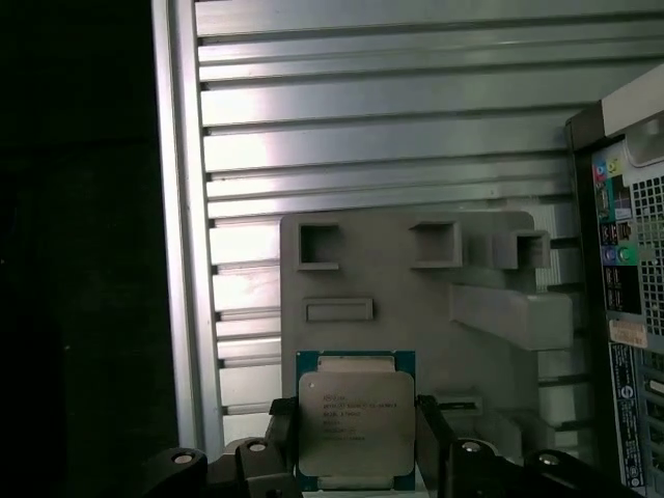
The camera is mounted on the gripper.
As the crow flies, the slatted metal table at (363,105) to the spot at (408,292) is 6.5 inches.
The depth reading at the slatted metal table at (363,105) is 14.1 inches.
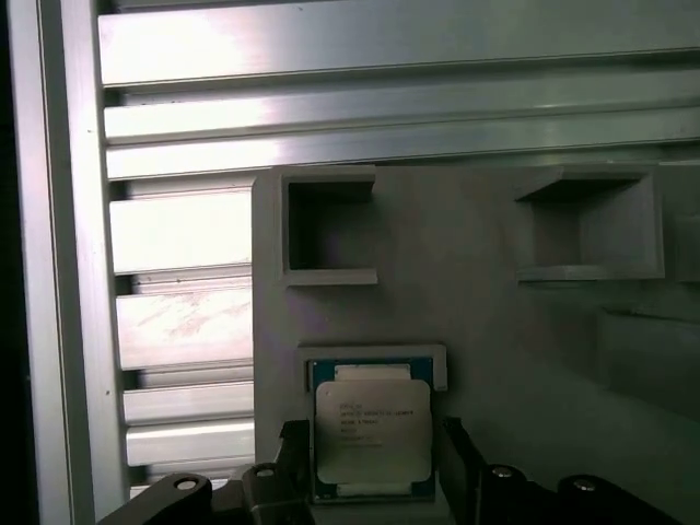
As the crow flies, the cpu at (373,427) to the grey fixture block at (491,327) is 2.5 inches.
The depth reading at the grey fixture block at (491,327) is 7.0 inches.
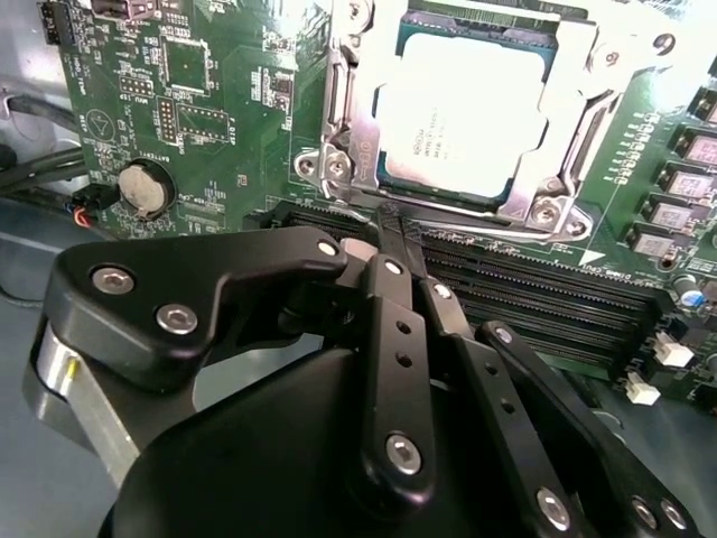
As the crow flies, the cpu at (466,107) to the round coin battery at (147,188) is 4.9 inches.
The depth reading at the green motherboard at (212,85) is 5.9 inches.
